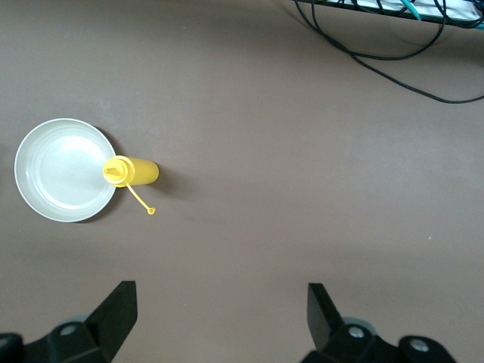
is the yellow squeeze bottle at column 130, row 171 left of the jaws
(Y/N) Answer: Y
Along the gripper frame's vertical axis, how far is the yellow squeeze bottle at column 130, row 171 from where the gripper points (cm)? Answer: About 4.5 cm up.
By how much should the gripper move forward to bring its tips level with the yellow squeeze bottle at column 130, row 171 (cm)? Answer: Looks like 27.5 cm.
